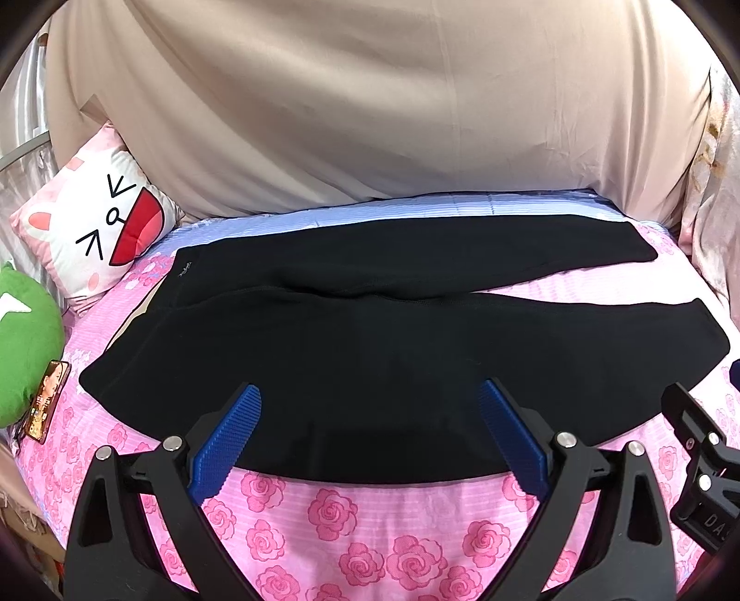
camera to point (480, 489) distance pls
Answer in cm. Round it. ~16 centimetres.
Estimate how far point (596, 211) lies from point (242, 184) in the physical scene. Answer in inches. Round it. ~29 inches.
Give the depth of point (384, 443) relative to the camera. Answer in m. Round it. ~0.20 metres.
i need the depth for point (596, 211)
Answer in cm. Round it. ~44 centimetres.
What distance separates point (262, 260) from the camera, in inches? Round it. ~16 inches.
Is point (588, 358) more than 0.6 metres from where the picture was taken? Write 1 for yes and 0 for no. 0
